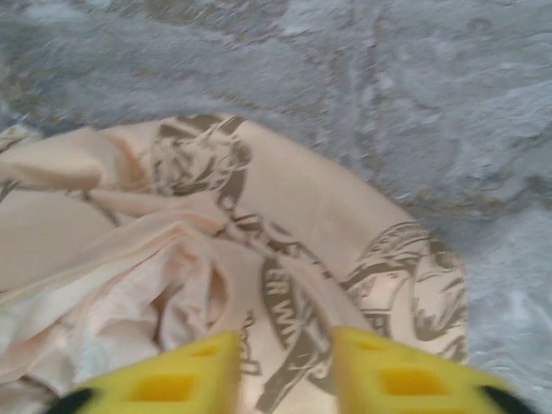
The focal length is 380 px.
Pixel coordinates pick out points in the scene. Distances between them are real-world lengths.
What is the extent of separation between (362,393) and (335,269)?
0.149 m

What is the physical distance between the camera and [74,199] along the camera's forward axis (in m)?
0.171

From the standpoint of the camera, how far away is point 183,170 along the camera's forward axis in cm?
21.1

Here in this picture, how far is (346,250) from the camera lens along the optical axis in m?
0.211

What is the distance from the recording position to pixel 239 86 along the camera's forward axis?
0.248 metres

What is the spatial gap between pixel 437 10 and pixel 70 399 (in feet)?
1.009

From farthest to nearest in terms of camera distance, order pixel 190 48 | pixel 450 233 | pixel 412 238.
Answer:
pixel 190 48 > pixel 450 233 > pixel 412 238

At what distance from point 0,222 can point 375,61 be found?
9.14 inches

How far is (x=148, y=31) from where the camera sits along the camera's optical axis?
0.256 metres

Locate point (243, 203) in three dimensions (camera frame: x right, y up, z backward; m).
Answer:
(-0.018, 0.002, -0.218)

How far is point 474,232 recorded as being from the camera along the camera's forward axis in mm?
230

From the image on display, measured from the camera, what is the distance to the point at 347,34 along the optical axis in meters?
0.261

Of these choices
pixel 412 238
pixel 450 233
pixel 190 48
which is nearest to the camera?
pixel 412 238

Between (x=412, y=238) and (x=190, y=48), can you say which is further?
(x=190, y=48)

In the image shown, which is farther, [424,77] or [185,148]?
[424,77]

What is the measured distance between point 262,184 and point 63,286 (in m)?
0.117

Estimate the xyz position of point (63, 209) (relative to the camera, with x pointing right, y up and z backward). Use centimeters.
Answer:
(-9.2, -0.1, -16.6)

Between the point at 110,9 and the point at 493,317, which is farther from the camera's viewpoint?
the point at 110,9

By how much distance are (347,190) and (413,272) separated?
0.188ft

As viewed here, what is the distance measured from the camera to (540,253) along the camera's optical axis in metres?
0.228

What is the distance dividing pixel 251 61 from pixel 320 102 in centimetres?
5.4

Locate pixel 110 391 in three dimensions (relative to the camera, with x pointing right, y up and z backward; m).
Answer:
(-0.028, -0.031, -0.065)

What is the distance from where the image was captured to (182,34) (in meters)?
0.256
